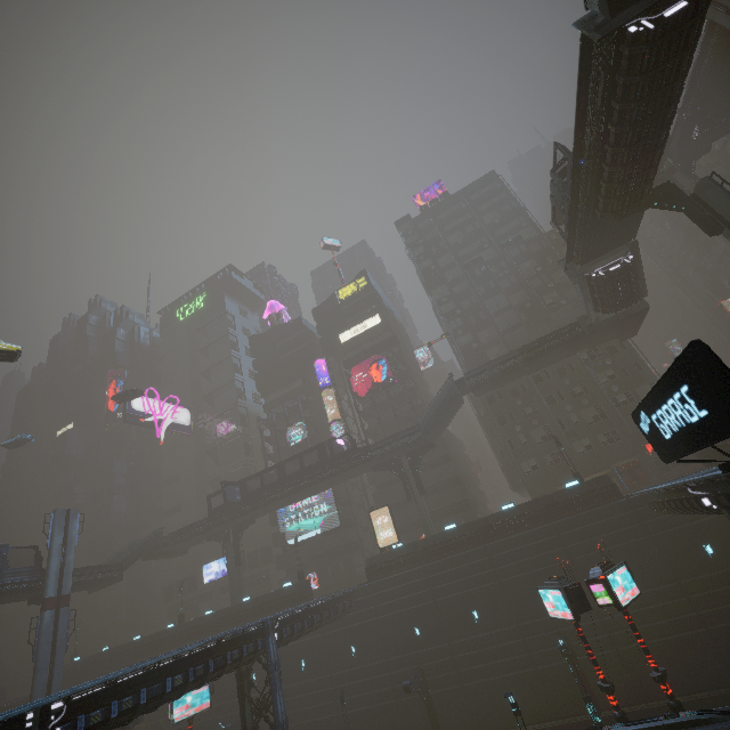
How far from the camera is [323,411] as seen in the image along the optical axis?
2502 inches

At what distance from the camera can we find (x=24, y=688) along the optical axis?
227ft

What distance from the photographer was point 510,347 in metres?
47.3

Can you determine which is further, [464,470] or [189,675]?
[464,470]

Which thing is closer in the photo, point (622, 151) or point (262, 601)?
point (622, 151)

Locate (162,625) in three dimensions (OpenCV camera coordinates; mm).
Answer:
(-37407, 48155, 67438)

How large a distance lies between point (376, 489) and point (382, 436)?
8.37m

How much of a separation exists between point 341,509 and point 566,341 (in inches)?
1384

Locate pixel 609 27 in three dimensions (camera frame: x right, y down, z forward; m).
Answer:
(10.36, -14.28, 15.46)

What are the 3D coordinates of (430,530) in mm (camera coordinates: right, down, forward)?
(6721, 17008, 37406)

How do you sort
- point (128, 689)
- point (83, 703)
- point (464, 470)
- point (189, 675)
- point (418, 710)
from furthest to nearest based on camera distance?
point (464, 470) > point (418, 710) > point (189, 675) > point (128, 689) > point (83, 703)

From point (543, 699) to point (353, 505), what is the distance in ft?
101

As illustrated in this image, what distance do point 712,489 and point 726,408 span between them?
11690 millimetres

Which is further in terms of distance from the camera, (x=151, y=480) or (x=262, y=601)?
(x=151, y=480)

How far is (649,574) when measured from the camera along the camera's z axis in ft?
89.2

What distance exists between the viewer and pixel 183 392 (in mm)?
79562

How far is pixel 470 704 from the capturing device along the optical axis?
95.2ft

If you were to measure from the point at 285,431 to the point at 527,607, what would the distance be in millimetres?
41098

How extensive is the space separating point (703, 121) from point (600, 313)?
75.8ft

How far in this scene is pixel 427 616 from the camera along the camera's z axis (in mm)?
32375

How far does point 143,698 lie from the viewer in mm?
16672

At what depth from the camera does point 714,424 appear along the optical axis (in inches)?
355

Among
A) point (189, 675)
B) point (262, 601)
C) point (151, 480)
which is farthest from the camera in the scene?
point (151, 480)
